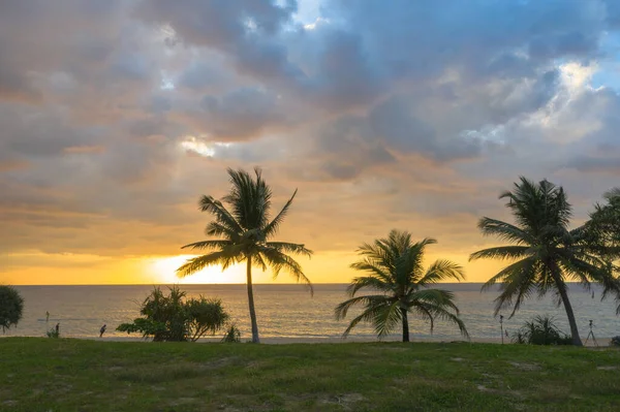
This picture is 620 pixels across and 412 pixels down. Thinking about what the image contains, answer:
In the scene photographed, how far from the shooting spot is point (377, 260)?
81.7 ft

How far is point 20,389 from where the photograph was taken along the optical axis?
504 inches

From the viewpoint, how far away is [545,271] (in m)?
27.1

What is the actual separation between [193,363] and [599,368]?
43.8 feet

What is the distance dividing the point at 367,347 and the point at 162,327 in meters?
12.6

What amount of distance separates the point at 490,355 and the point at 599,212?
12.0 metres

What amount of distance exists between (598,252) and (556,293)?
4.14 m

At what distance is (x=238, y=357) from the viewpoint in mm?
17000

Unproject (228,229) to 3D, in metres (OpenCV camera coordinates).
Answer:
(-4.69, 1.37, 27.02)

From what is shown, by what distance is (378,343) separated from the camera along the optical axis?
70.9 feet

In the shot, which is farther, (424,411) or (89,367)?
(89,367)

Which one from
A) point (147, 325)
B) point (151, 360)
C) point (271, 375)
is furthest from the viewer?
point (147, 325)

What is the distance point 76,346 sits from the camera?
62.0 feet

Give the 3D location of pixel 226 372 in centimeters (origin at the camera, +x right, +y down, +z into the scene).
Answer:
(-264, 528, 1484)

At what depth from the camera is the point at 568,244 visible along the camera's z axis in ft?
85.9

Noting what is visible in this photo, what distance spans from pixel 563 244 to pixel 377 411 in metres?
20.7

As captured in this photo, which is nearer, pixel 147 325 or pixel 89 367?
pixel 89 367

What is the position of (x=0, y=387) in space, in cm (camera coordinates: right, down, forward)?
(-861, 506, 1301)

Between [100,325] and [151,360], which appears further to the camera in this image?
[100,325]

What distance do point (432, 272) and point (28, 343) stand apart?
19072 millimetres

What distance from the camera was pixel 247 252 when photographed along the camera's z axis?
27109 mm

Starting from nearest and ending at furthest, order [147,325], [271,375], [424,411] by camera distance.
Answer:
[424,411]
[271,375]
[147,325]

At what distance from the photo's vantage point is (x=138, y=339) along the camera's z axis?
44.2m
